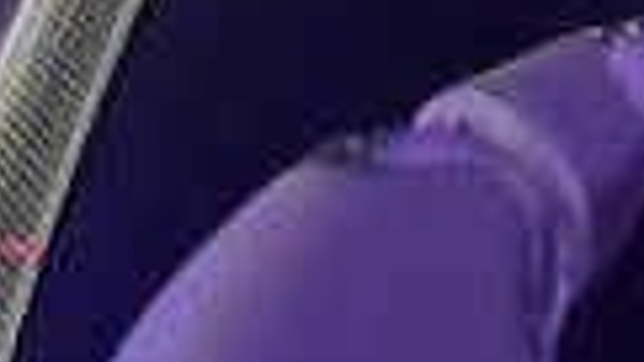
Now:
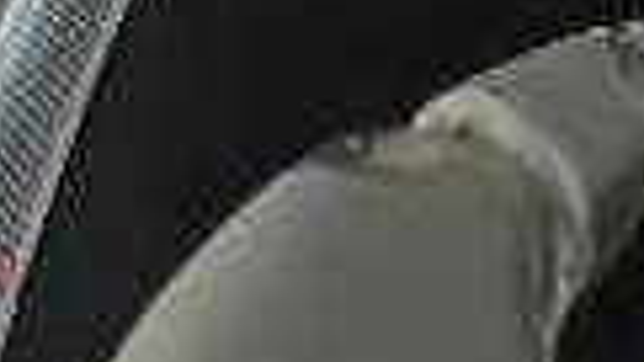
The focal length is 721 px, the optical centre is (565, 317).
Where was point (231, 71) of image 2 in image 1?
[252, 56]
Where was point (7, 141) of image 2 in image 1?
[28, 119]
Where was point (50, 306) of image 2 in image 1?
[69, 283]
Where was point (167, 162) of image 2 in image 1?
[188, 144]
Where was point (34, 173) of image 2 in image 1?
[54, 151]
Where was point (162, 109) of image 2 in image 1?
[183, 91]
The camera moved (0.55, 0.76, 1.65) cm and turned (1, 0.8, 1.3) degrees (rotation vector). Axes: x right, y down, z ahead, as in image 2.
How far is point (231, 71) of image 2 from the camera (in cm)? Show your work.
In image 1: (252, 56)
Lens distortion: too large to triangulate
Depth ≈ 110.0 cm
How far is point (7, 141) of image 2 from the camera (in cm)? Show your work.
In image 1: (28, 119)
Lens distortion: too large to triangulate
Depth ≈ 115.4 cm
